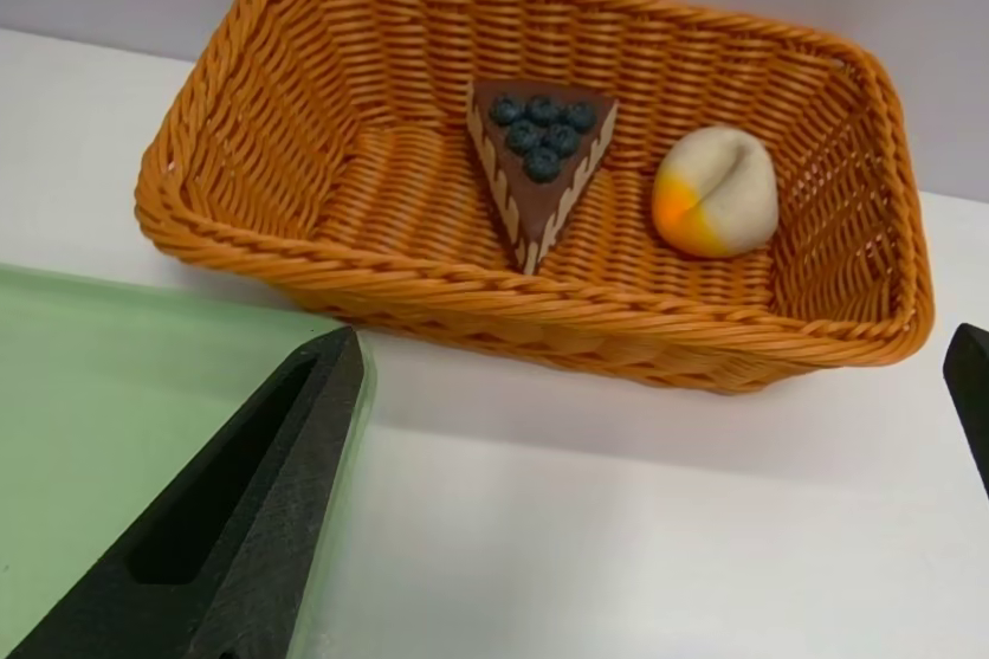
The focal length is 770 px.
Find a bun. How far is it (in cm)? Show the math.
Position in the image: (717, 193)
Edge pixels: (708, 126), (719, 257)
Size in pixels = sqrt((719 - 708)**2 + (257 - 126)**2) = 131 px
Physical size ~ 6.5 cm
Depth = focal length * physical size / size in pixels = 770 * 6.5 / 131 = 38.2 cm
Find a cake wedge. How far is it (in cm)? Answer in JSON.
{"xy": [536, 161], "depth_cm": 33.7}
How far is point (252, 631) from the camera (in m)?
0.079
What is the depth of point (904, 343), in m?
0.279
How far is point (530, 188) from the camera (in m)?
0.339
